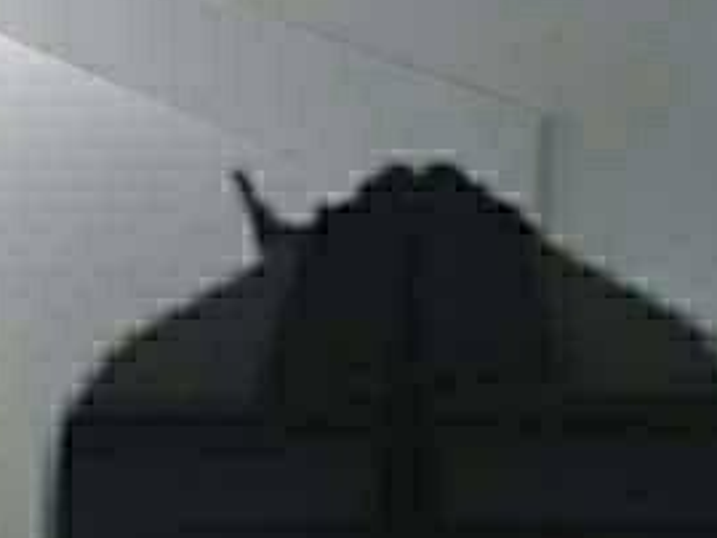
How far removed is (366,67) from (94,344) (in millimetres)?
234

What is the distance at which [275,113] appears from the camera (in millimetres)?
1099

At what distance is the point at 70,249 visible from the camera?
102.2 cm

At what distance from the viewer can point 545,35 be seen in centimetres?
92.5

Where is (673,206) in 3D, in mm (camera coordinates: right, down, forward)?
(168, -33, 911)

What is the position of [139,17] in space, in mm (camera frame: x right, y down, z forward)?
(-147, -170, 1158)

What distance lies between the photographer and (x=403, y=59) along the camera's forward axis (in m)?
1.004

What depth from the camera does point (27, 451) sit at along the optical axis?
2.815ft

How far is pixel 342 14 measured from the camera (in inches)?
40.34

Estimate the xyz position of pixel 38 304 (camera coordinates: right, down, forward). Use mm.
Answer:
(-176, 19, 972)

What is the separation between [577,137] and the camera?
0.937 metres

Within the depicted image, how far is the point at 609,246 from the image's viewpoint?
0.952 meters

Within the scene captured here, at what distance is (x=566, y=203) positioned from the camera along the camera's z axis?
0.962m
